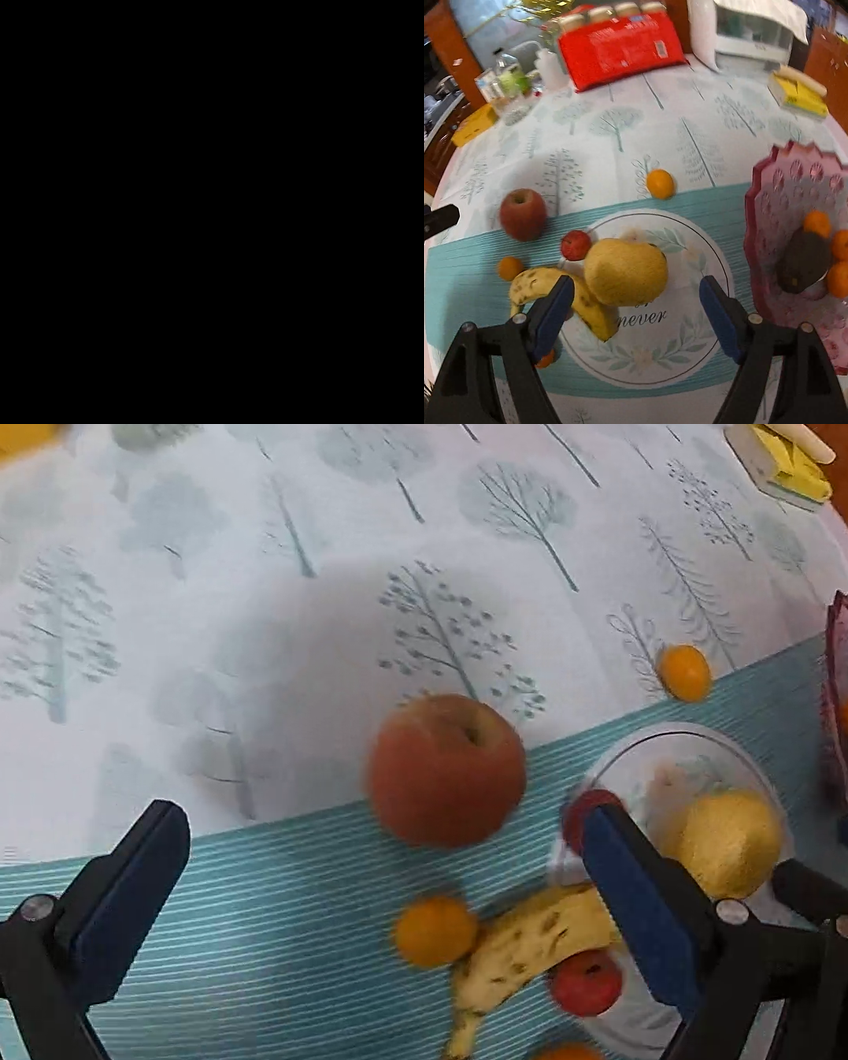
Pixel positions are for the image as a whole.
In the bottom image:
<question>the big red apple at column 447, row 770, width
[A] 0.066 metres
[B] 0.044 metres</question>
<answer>A</answer>
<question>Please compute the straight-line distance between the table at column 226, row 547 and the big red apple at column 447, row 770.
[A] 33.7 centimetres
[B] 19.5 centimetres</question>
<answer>B</answer>
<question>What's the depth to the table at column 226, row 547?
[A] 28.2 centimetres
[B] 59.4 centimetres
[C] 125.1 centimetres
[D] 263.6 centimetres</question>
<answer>A</answer>
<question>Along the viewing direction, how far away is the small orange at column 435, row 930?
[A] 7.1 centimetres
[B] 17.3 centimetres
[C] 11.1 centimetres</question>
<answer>B</answer>
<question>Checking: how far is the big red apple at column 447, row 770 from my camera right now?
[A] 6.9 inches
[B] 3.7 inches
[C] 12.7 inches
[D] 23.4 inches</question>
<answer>A</answer>
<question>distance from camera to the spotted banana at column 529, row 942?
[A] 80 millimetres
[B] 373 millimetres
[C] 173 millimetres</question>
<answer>C</answer>
